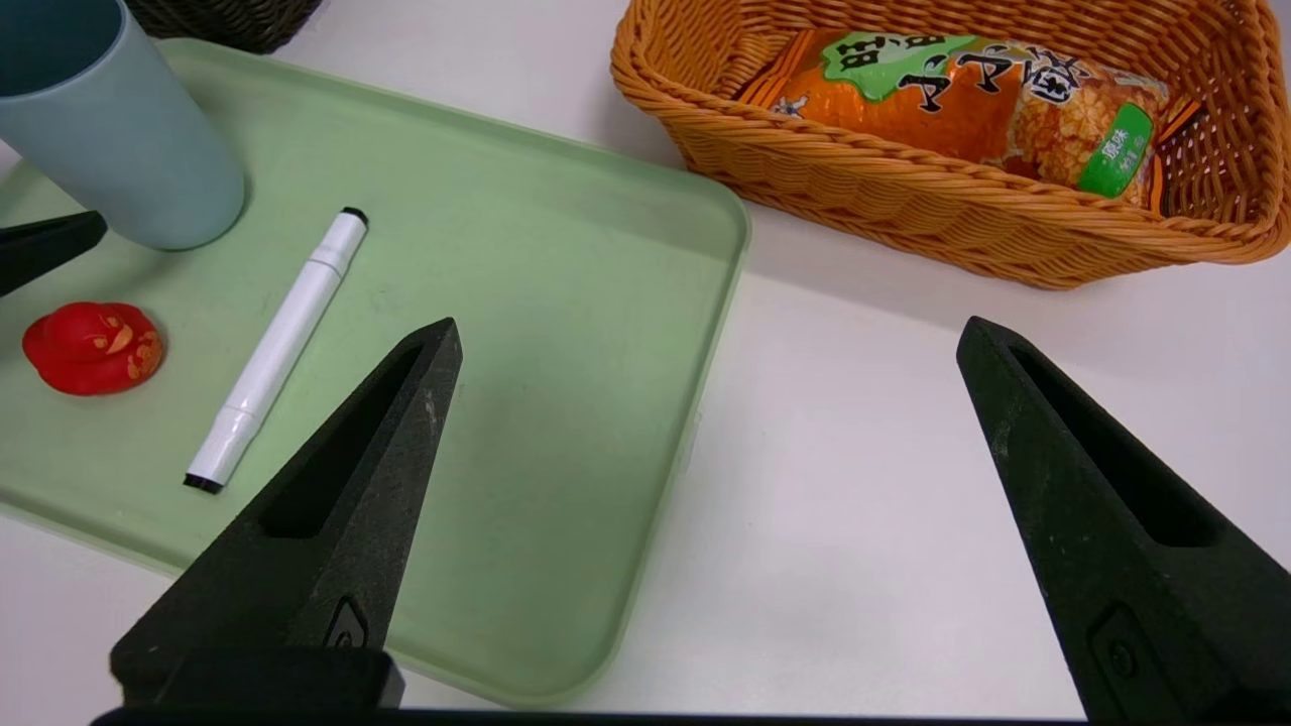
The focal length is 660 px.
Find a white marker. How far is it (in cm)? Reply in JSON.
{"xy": [262, 379], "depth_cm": 29.2}
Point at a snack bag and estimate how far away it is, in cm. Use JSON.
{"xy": [1006, 104], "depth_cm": 29.8}
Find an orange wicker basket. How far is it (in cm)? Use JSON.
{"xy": [728, 36], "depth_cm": 39.3}
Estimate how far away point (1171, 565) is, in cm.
6.8
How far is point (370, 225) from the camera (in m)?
0.348
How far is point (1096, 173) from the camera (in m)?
0.281
